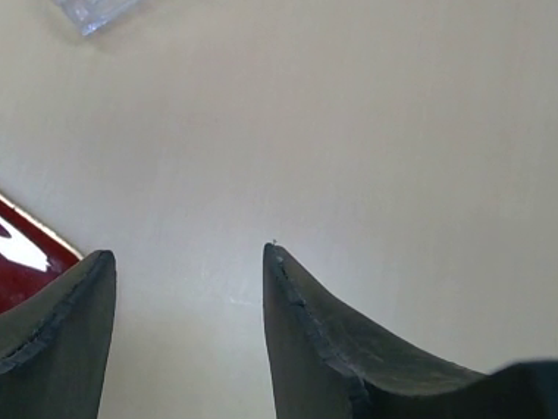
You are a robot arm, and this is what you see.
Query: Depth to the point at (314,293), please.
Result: 11.1 cm
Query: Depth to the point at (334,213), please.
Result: 33.8 cm
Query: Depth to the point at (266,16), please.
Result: 35.3 cm
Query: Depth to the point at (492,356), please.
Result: 33.9 cm
